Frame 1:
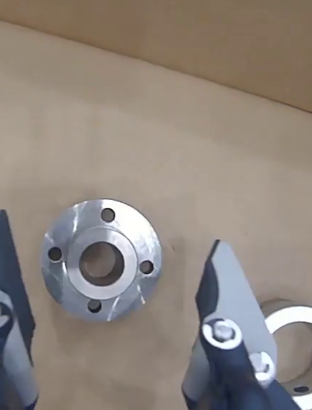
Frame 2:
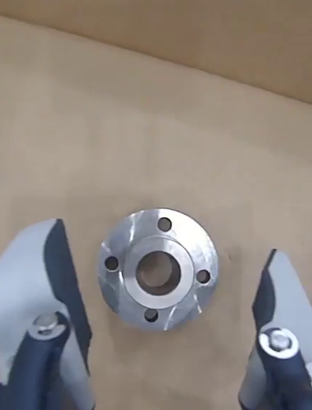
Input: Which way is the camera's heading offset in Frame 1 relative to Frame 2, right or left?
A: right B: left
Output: A
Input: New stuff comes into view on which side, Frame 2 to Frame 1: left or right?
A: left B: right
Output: B
